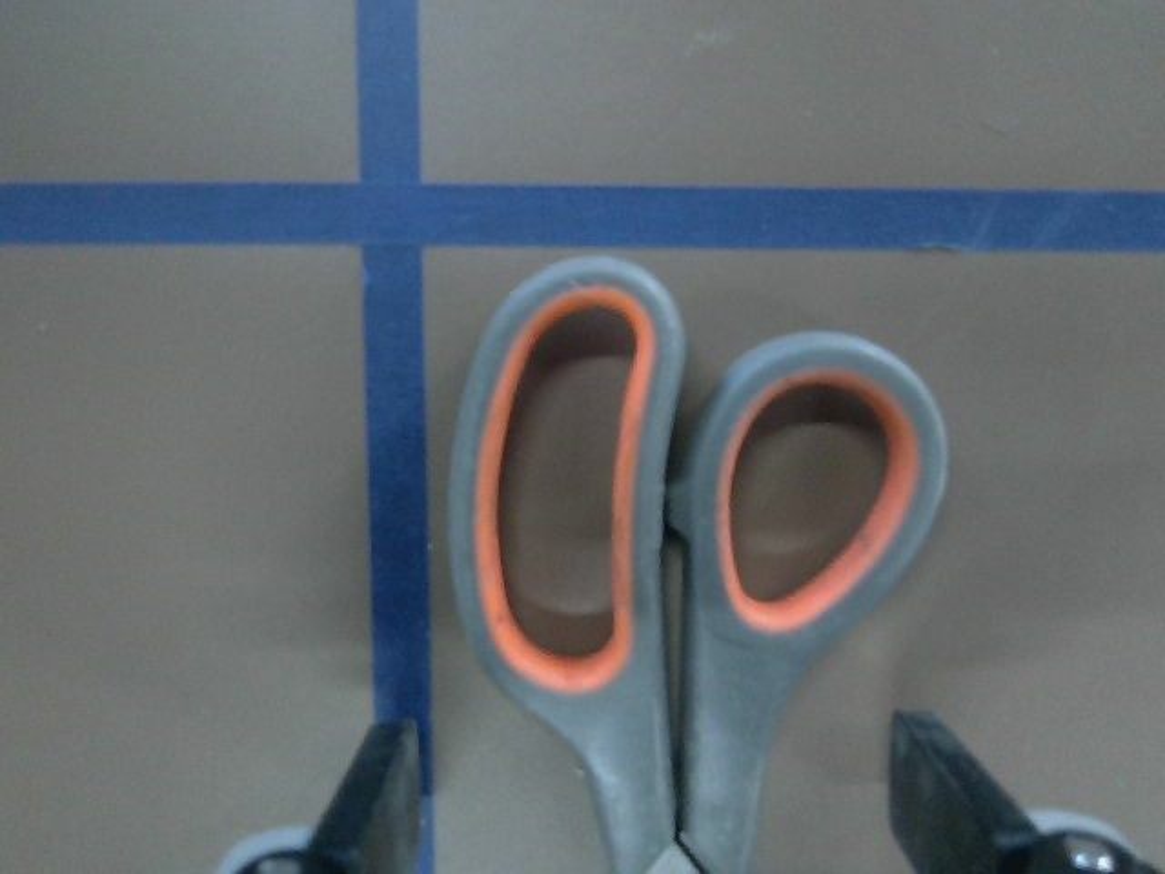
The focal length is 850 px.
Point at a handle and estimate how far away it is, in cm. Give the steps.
Location: (750, 647)
Edges: (684, 736), (877, 349)
Size in pixels = √((877 − 684)² + (736 − 349)²) = 432 px
True size ≈ 7.0 cm
Depth = focal length × true size / size in pixels = 850 × 7.0 / 432 = 13.8 cm
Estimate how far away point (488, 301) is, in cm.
14.1
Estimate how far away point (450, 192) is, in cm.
13.9
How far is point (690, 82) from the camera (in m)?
0.14
